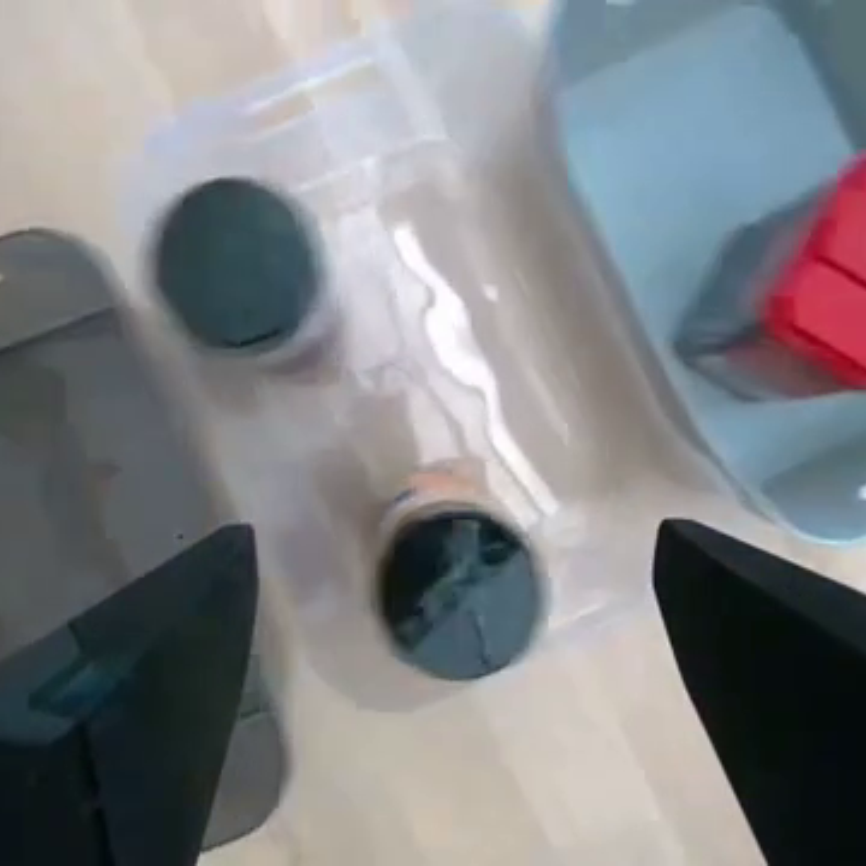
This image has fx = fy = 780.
What is the forward (approach-axis) distance from the jaw tips to the red-capped jar at (x=857, y=265)?
A. 1 centimetre
B. 7 centimetres
C. 3 centimetres
D. 14 centimetres
D
sideways + vertical offset from gripper axis to the red-capped jar at (x=857, y=265)
A. right by 14 centimetres and up by 2 centimetres
B. left by 14 centimetres and up by 2 centimetres
C. left by 14 centimetres and down by 2 centimetres
D. right by 14 centimetres and down by 2 centimetres
A
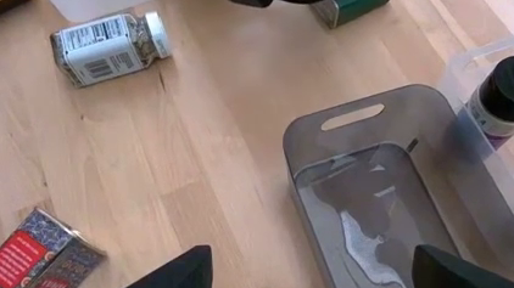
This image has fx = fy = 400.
What is the forward (approach-axis) distance from the jaw tips to the grey tray at (x=312, y=136)?
A. 45 centimetres
B. 12 centimetres
C. 6 centimetres
D. 24 centimetres
D
